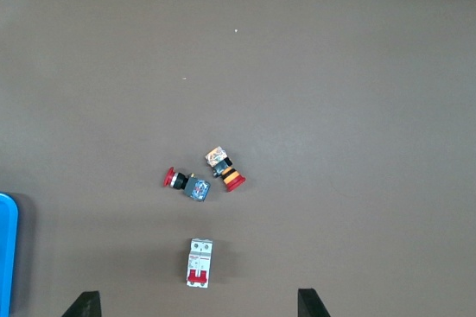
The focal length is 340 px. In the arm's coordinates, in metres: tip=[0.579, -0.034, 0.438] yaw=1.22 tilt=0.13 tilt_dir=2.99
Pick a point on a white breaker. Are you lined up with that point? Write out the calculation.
White breaker: at (199, 263)
Spot straight below the gripper: (219, 210)
Offset right in the image ≈ -0.033 m
Offset up in the image ≈ -0.079 m
Image right, in the arm's axes = (cos(yaw), sin(yaw)) = (cos(1.22), sin(1.22)) = (0.344, 0.939)
Image up, in the arm's axes = (-sin(yaw), cos(yaw)) = (-0.939, 0.344)
Move = offset right · image right + offset up · image up = -0.033 · (0.344, 0.939) + (-0.079) · (-0.939, 0.344) = (0.063, -0.058) m
Goal = tip + move = (0.579, -0.034) + (0.063, -0.058) = (0.642, -0.092) m
Distance to move = √(0.063² + (-0.058)²) = 0.086 m
Lined up (within 0.02 m)? 0.086 ≥ 0.02, so no
